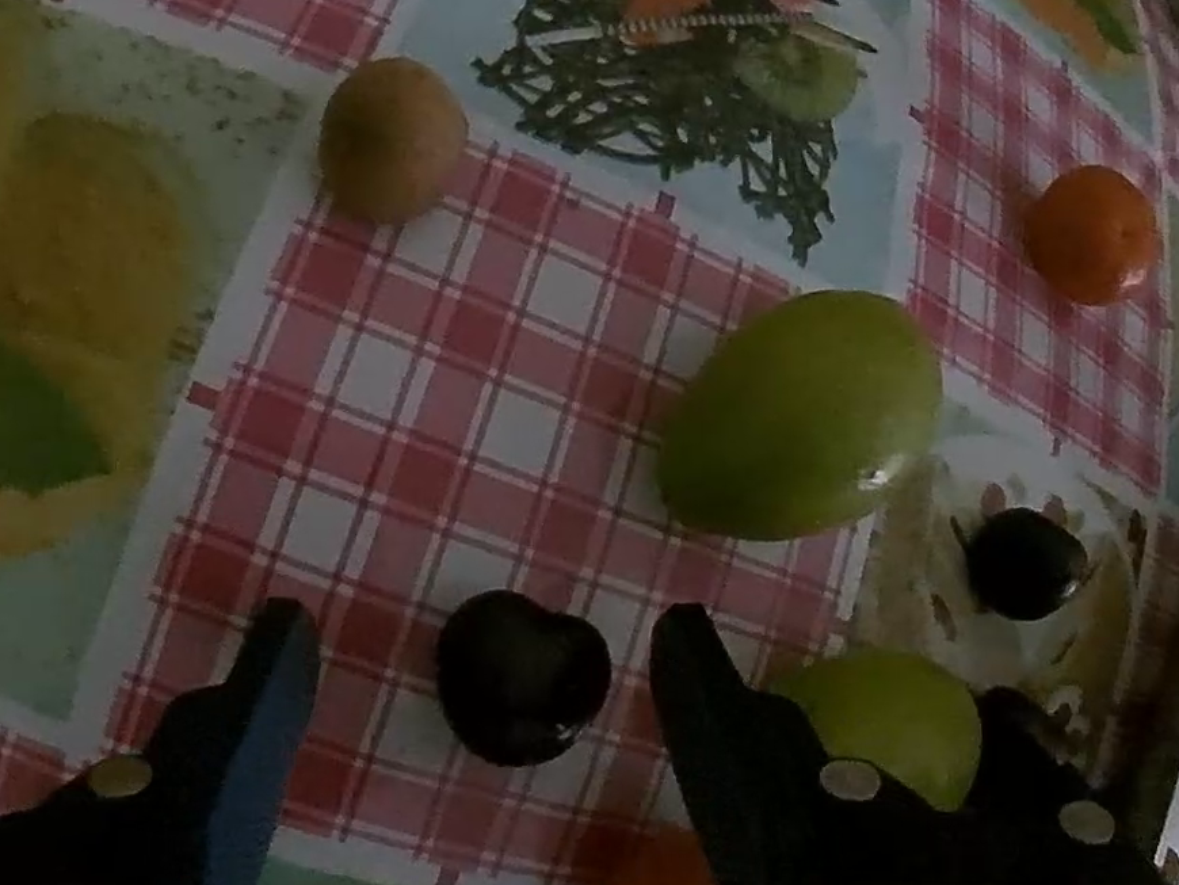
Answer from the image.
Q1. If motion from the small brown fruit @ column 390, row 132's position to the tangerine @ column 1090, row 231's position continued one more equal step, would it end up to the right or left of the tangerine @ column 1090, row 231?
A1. Right

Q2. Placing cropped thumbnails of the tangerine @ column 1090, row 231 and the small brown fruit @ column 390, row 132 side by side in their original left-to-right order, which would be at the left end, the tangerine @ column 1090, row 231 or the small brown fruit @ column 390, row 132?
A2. The small brown fruit

